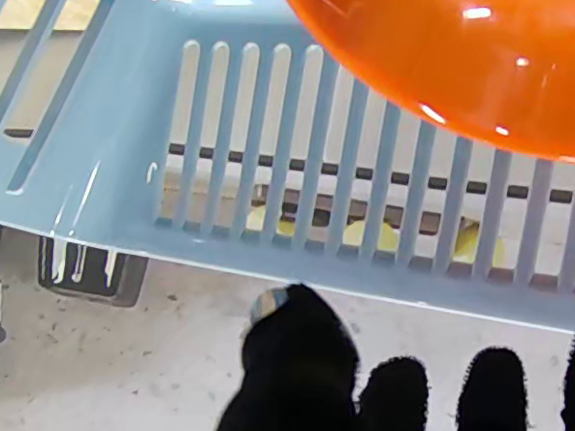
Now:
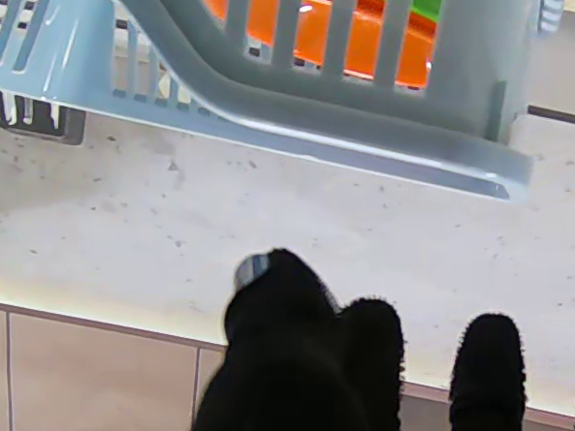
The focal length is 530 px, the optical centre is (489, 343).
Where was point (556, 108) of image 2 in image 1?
out of view
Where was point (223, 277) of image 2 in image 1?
out of view
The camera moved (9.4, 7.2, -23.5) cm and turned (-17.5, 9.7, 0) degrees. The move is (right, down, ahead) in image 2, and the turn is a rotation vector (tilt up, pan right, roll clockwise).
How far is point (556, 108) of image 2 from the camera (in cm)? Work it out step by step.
Match in image 1: out of view, so can't triangulate
Depth by eye ≈ 55.1 cm
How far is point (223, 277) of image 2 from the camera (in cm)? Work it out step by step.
Match in image 1: out of view, so can't triangulate
Depth by eye ≈ 63.2 cm
